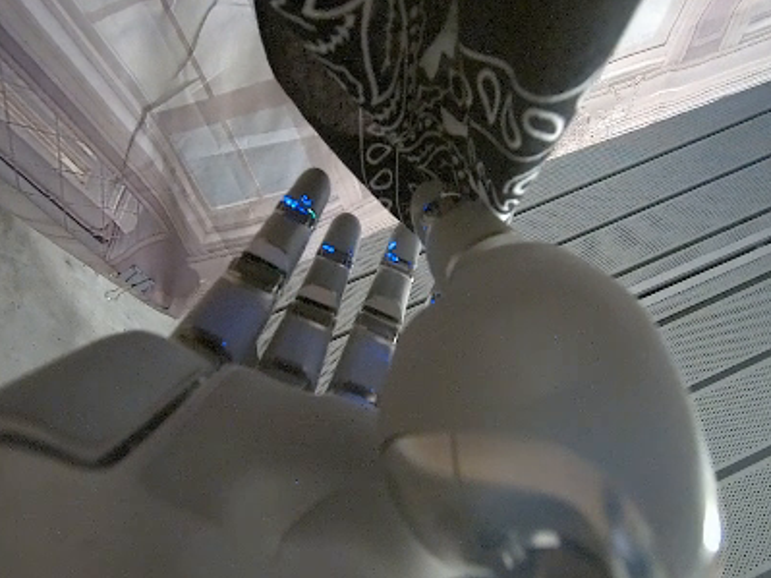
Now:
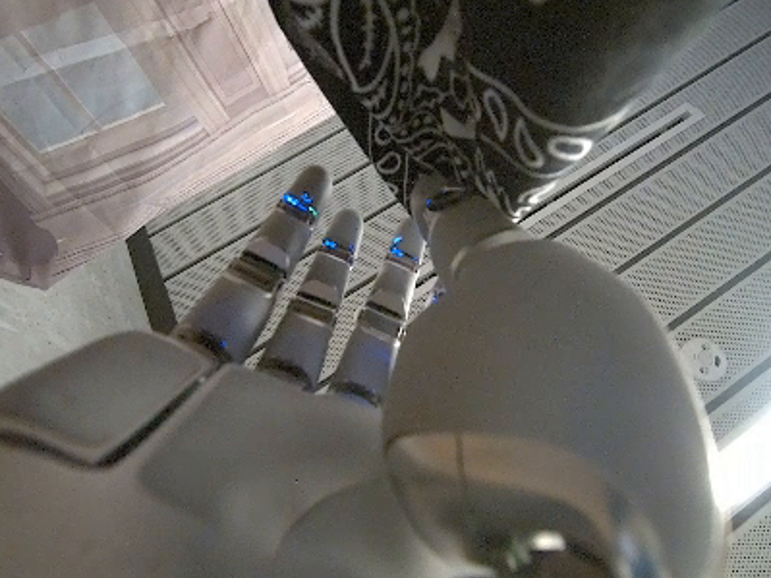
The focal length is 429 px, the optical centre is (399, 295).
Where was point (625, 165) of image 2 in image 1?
[718, 273]
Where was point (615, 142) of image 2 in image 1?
[707, 248]
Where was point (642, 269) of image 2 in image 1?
[733, 386]
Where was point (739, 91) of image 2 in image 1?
out of view
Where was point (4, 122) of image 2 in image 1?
[192, 184]
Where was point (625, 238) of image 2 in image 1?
[716, 348]
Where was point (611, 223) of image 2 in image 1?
[700, 331]
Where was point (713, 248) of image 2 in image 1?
out of view
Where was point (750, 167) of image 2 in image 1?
out of view
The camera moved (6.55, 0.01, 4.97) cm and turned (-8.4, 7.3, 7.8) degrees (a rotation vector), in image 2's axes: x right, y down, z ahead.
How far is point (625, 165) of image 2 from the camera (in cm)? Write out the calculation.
Same point in image 1: (718, 273)
Lens distortion: small, but non-square pixels can throw off triangulation
Depth by eye ~ 141.7 cm
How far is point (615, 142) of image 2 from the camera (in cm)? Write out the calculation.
Same point in image 1: (707, 248)
Lens distortion: small, but non-square pixels can throw off triangulation
Depth by eye ~ 145.9 cm
